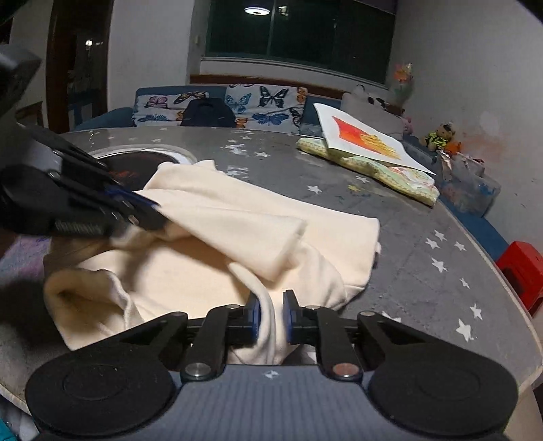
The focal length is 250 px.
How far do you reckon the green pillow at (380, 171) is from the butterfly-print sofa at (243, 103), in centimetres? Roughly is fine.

166 centimetres

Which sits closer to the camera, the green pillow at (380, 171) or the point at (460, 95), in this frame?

the green pillow at (380, 171)

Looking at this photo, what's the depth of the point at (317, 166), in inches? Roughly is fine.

19 inches

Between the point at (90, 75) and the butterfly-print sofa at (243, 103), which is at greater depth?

the point at (90, 75)

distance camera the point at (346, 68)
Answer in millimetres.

2486 millimetres

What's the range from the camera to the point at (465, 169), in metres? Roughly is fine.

1.17 metres

